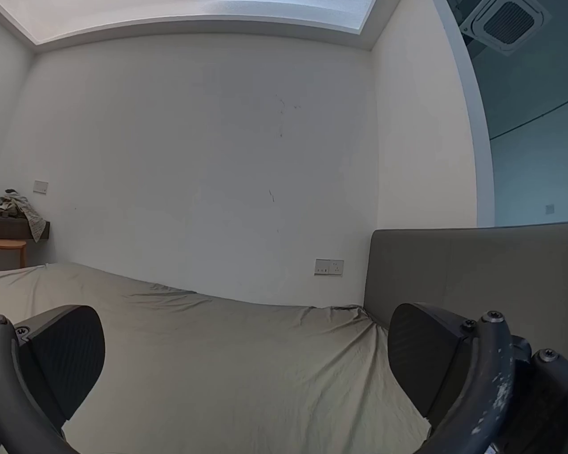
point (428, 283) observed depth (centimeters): 90
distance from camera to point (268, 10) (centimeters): 145
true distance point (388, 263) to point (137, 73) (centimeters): 210
